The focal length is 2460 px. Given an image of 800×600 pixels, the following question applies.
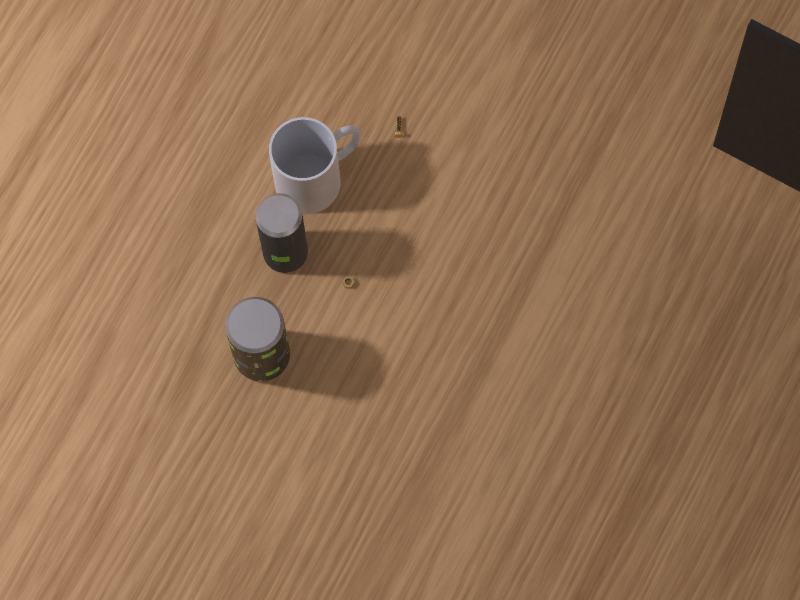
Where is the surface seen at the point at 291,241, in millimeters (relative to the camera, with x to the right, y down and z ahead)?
(-123, -66, 2781)

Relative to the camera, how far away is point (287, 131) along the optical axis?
9.321ft

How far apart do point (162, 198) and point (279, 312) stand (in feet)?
0.864

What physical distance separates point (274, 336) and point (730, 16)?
0.706 meters

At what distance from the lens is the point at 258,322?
273.5cm

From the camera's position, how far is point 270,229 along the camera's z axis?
2.756 metres

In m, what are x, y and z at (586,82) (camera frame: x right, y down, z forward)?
(0.224, -0.261, 2.950)

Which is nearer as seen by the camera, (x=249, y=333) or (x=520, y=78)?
(x=249, y=333)

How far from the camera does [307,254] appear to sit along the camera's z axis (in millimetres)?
2881

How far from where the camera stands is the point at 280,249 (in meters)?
2.797

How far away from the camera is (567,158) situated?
9.581ft

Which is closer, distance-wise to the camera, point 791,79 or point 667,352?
point 791,79

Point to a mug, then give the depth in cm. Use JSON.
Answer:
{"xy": [309, 161], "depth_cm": 292.0}

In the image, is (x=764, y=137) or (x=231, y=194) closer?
(x=764, y=137)

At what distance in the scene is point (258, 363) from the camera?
2.767 m

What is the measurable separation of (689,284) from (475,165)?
11.43 inches

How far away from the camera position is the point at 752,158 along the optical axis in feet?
9.137

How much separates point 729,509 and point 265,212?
0.624 meters
